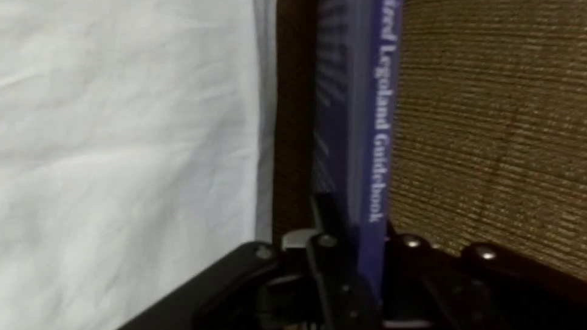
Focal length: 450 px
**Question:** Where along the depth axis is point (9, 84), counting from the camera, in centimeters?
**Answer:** About 12.9 centimeters

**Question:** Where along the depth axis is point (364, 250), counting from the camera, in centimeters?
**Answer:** About 12.2 centimeters

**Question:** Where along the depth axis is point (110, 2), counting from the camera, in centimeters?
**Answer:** About 14.7 centimeters

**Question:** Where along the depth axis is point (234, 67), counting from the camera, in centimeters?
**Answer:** About 18.9 centimeters

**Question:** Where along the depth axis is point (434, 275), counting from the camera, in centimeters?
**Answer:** About 10.6 centimeters

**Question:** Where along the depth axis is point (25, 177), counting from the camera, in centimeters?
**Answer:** About 13.9 centimeters

